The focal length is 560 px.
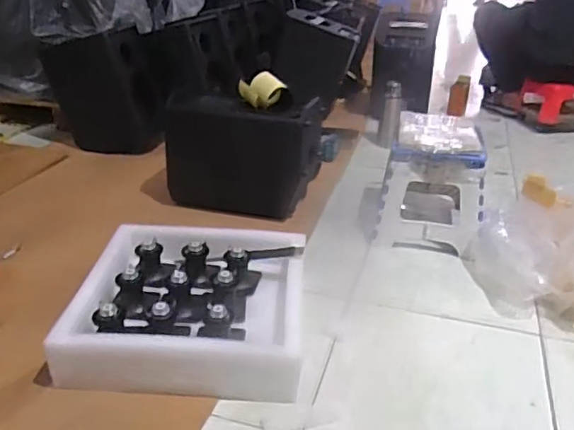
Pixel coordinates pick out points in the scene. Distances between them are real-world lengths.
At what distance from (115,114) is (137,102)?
0.283ft

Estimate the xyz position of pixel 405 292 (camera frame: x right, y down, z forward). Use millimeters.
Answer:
(258, 169, 1218)

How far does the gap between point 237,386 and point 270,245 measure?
0.387 metres

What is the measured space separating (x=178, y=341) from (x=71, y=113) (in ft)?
3.880

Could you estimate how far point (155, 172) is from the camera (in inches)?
67.17

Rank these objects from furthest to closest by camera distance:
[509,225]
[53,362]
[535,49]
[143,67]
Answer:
[535,49], [143,67], [509,225], [53,362]

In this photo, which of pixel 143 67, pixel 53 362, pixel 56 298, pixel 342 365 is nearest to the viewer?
pixel 53 362

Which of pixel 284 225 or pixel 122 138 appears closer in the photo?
pixel 284 225

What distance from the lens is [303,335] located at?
108.8cm

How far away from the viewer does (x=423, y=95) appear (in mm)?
2236

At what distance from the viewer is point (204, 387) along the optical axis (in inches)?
37.21

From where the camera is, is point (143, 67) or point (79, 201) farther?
point (143, 67)

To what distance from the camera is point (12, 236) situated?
4.706 ft

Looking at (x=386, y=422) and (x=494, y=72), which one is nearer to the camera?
(x=386, y=422)

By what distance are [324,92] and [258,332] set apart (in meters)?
1.404

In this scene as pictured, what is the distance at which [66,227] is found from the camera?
1.483 m

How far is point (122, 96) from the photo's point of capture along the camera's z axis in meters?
1.848

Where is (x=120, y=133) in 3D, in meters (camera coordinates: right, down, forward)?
(-0.564, -0.277, 1.895)

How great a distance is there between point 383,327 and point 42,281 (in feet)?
2.479

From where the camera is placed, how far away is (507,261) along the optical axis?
3.956ft

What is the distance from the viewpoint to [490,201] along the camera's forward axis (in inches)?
67.94

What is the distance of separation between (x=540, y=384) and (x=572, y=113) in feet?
5.026

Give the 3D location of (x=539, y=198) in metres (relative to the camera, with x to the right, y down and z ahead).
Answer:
(0.572, -0.038, 1.265)
